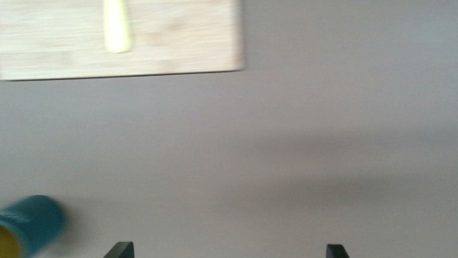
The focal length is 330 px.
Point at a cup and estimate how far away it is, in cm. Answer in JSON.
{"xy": [20, 229], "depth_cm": 40.9}
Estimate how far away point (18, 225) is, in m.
0.410
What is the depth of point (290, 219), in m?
0.506
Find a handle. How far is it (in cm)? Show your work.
Pixel: (117, 29)
Opposite edges: (103, 9), (126, 7)
Span in pixels = √((126 − 103)² + (9 − 7)²) = 23 px
Real span ≈ 3.1 cm
Distance from the camera = focal length × real span ÷ span in pixels = 330 × 3.1 ÷ 23 = 44.5 cm
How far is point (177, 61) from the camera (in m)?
0.460
